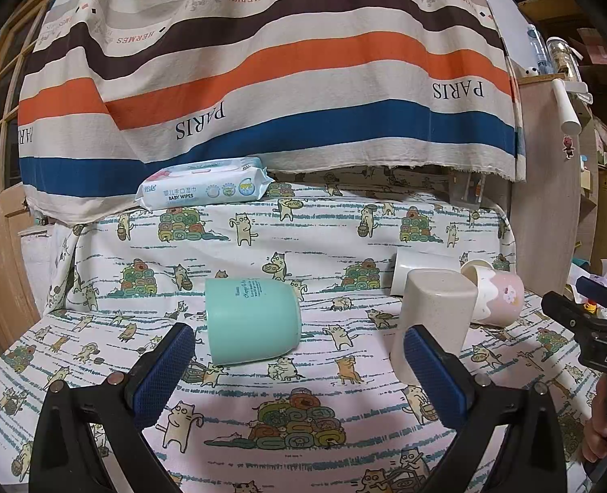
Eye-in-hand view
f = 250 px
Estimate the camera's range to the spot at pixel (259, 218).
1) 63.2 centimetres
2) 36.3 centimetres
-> 2
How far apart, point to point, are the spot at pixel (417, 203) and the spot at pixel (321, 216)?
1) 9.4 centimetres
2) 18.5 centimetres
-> 2
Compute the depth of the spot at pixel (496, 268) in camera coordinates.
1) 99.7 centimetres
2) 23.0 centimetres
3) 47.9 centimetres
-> 3
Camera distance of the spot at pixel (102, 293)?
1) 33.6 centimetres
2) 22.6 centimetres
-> 1
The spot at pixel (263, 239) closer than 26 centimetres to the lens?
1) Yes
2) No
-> 2
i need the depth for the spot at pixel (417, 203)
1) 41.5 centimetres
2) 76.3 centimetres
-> 1
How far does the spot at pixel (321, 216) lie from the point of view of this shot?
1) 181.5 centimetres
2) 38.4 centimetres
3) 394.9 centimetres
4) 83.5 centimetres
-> 2
